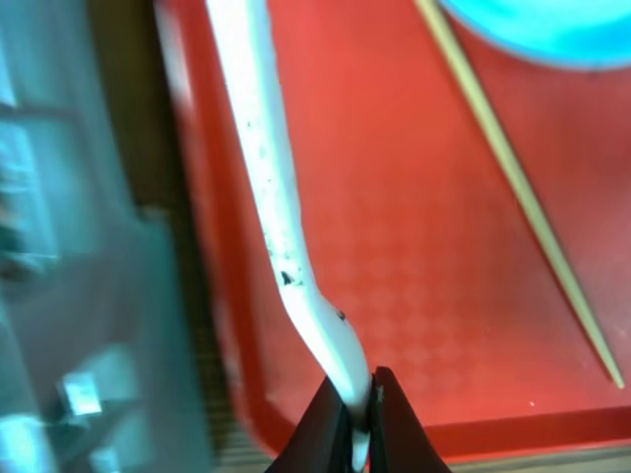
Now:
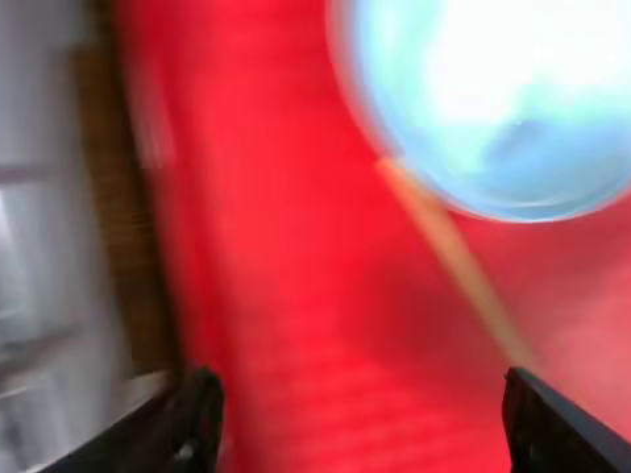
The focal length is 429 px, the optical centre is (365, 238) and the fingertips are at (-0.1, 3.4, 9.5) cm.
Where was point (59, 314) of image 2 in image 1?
[43, 94]
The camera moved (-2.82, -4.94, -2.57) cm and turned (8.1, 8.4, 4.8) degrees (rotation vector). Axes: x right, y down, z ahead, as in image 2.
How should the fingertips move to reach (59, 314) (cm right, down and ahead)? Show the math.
Same point in image 1: (43, 94)
Lens distortion: small
Without the rotation = (43, 94) rotated by (-8.1, -8.4, -4.8) degrees = (-64, 177)
Parallax in y = 177 - 314 = -137 px
Pixels from centre = 177 - 238 = -61 px
Depth = (focal length × move down - pixels from centre × move ahead) / parallax = (429 × (-4.94) - (-61) × (-2.57)) / (-137) = (-2119.26 - 156.77) / (-137) = -2276.03 / (-137) = 16.6 cm
Right of the camera ≈ -12.0 cm
Down from the camera ≈ 3.0 cm
Offset = (right, down, depth) - fingertips = (-12.0, 3.0, 16.6) - (-0.1, 3.4, 9.5) = (-11.9, -0.4, 7.1) cm
Is that point where the fingertips would close? no
